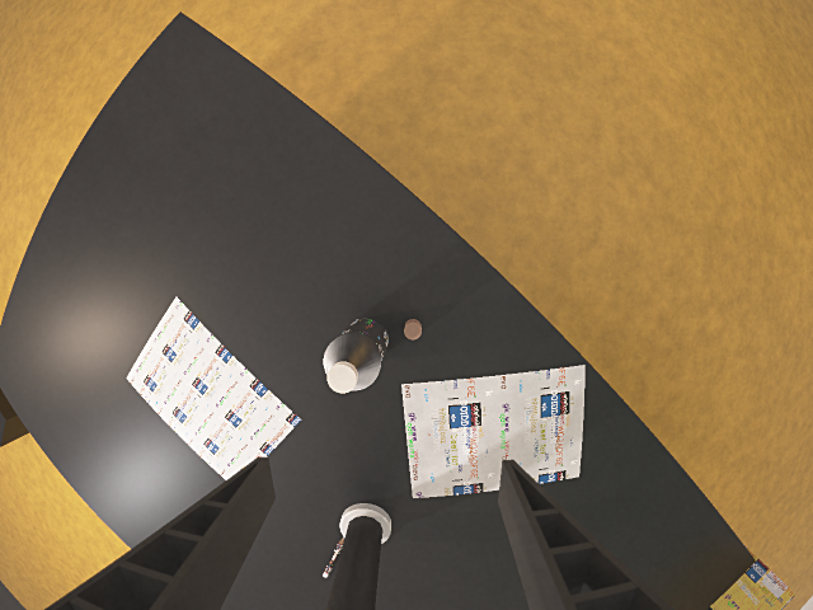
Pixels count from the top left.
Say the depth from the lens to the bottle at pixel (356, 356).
16.4 inches

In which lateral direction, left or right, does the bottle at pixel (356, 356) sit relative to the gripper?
Left

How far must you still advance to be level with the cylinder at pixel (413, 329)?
17.2 inches

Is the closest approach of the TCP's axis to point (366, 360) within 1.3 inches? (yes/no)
No

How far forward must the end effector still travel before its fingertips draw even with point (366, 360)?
12.0 inches

